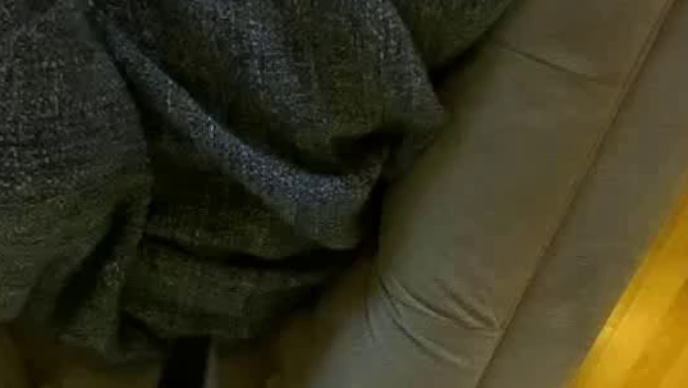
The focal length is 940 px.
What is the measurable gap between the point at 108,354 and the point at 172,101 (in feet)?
0.807

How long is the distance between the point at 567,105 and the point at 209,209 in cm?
20.8

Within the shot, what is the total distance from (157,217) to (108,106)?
105mm

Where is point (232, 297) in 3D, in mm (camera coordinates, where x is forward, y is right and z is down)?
(595, -72, 67)

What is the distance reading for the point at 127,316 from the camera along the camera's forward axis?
2.050ft

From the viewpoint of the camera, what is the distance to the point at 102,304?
0.580 meters

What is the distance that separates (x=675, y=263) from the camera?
124.8 centimetres

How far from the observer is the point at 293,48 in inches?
18.03

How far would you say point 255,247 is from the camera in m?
0.564

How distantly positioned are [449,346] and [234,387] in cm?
17.5

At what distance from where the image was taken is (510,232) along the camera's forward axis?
0.552m

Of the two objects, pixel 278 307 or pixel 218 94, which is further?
pixel 278 307

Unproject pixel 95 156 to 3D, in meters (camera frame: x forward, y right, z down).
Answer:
(0.470, -0.126, -0.019)

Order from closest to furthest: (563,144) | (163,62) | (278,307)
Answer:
(163,62), (563,144), (278,307)

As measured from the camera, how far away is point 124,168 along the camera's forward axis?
491 millimetres

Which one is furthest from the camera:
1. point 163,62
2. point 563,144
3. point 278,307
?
point 278,307

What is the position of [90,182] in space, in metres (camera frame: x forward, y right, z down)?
(0.477, -0.131, -0.006)

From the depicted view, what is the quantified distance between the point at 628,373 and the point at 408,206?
87.9 centimetres

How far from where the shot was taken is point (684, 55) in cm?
51.3

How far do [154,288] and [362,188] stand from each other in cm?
15.3

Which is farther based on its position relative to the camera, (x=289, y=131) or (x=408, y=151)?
(x=408, y=151)

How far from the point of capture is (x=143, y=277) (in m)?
0.579

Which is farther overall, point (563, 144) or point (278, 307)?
point (278, 307)
